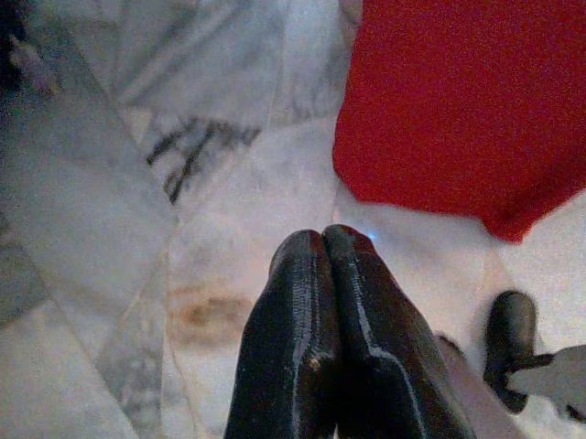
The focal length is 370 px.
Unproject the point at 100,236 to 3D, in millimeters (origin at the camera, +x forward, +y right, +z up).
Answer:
(680, -364, -32)

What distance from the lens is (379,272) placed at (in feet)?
0.238

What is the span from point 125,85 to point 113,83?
2.5 centimetres

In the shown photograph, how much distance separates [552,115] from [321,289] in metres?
0.406

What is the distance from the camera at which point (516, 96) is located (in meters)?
0.362

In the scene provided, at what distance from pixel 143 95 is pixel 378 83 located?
453 mm

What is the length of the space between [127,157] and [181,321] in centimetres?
31.2

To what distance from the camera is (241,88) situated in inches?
25.70

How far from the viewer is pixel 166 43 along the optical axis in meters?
0.666

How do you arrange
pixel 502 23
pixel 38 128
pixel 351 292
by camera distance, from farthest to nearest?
pixel 38 128, pixel 502 23, pixel 351 292

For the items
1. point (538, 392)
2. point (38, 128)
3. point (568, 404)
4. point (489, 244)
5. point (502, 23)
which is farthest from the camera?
point (38, 128)

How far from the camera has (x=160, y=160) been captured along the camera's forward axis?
667 millimetres

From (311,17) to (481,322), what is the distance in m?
0.596

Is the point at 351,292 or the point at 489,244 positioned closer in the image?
the point at 351,292

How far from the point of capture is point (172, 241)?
26.19 inches

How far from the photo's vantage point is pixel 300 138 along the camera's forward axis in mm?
643

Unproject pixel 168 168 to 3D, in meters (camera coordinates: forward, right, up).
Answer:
(0.666, -0.234, 0.090)

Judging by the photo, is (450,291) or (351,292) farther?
(450,291)

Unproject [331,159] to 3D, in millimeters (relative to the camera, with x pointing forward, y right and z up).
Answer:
(629, 56, 100)

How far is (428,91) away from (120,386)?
2.301 ft

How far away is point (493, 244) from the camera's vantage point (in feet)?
2.054

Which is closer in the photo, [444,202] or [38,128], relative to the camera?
[444,202]

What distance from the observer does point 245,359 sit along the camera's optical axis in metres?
0.061
